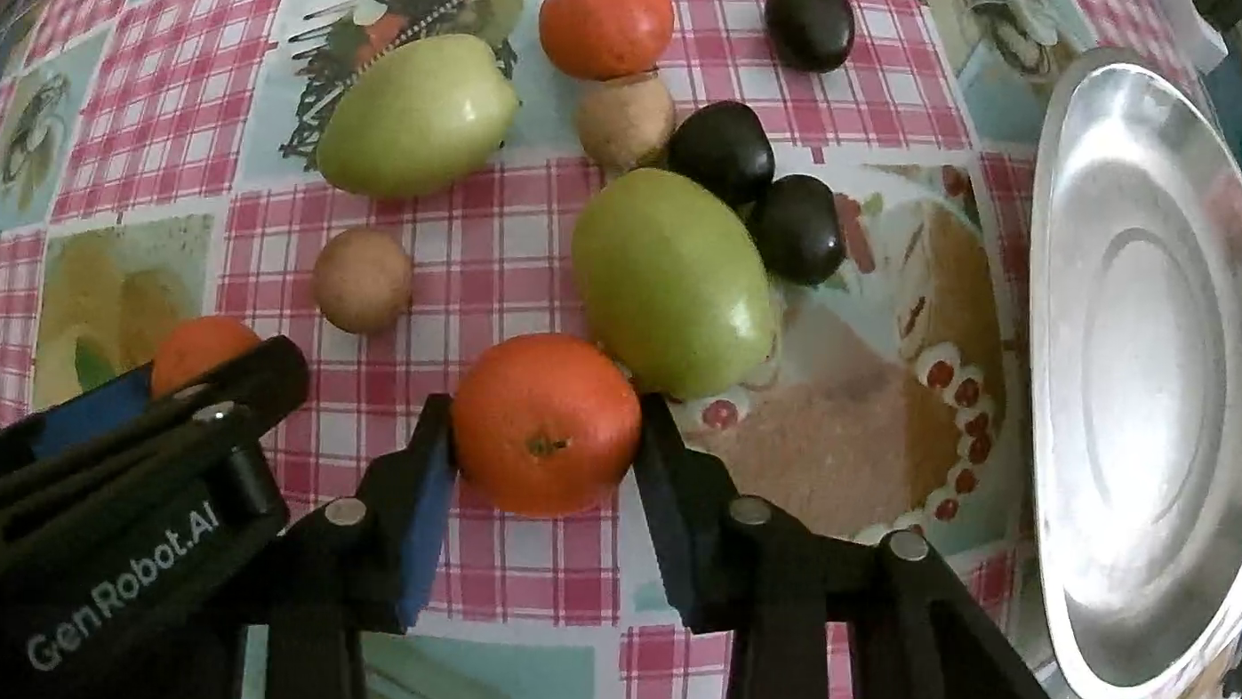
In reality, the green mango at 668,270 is 37 millimetres wide.
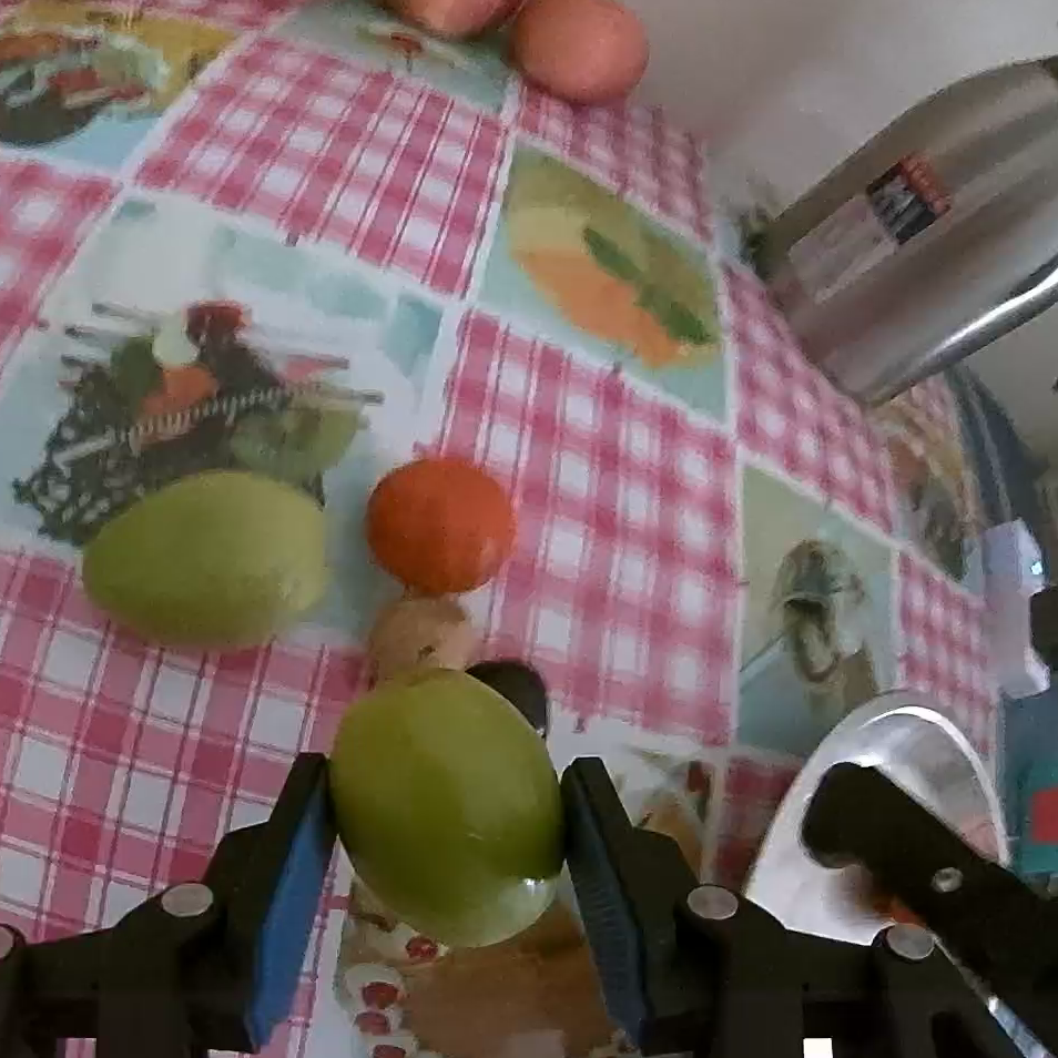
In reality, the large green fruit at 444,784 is 36 millimetres wide.
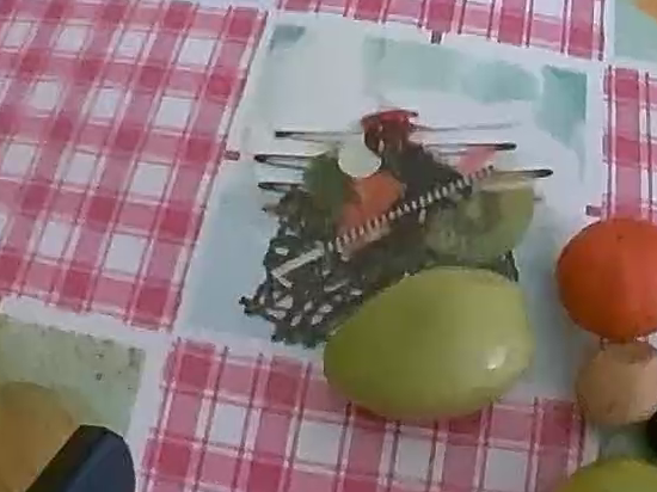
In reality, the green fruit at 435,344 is 36 millimetres wide.
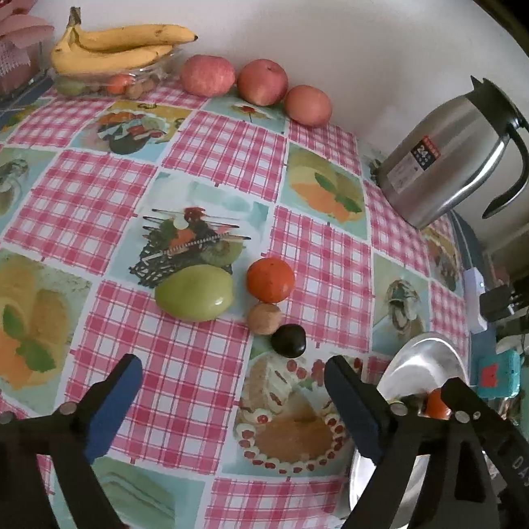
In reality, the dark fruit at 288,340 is 27 millimetres wide.
